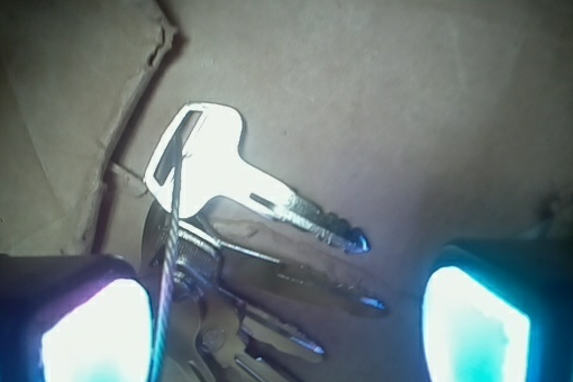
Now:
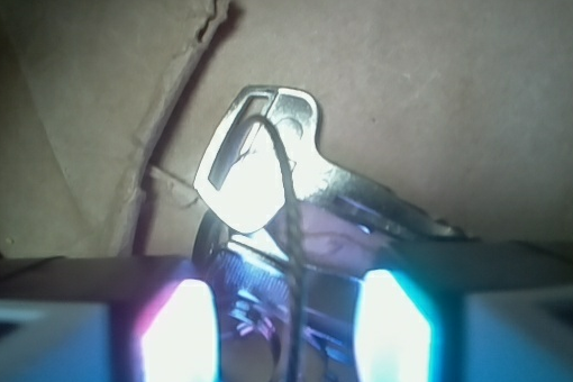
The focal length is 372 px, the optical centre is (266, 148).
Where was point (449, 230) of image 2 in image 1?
[338, 221]
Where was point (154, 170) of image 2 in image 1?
[114, 166]
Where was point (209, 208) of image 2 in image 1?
[155, 198]
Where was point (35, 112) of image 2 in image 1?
[19, 115]
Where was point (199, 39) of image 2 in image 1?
[150, 63]
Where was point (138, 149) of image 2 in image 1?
[101, 150]
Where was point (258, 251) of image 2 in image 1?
[192, 232]
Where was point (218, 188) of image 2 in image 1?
[161, 183]
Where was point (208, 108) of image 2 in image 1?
[158, 118]
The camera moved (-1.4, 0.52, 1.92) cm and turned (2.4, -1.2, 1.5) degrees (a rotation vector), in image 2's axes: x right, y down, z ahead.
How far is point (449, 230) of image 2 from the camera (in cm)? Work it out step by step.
In image 1: (338, 221)
Lens distortion: small
Corrected for the turn = (338, 221) rotated by (-2.4, 1.2, -1.5) degrees = (349, 236)
Shift in x = 349 - 449 = -100 px
Pixels from centre = 349 - 266 = 83 px
Depth = (focal length * move right - pixels from centre * move ahead) / shift = (372 * (-1.4) - 83 * 1.92) / (-100) = (-520.8 - 159.36) / (-100) = -680.16 / (-100) = 6.8 cm
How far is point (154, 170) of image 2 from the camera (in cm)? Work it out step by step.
In image 1: (114, 166)
Lens distortion: small
Corrected for the turn = (114, 166) rotated by (-2.4, 1.2, -1.5) degrees = (123, 185)
Shift in x = 123 - 154 = -31 px
Pixels from centre = 123 - 266 = -143 px
Depth = (focal length * move right - pixels from centre * move ahead) / shift = (372 * (-1.4) - (-143) * 1.92) / (-31) = (-520.8 - (-274.56)) / (-31) = -246.24 / (-31) = 7.9 cm
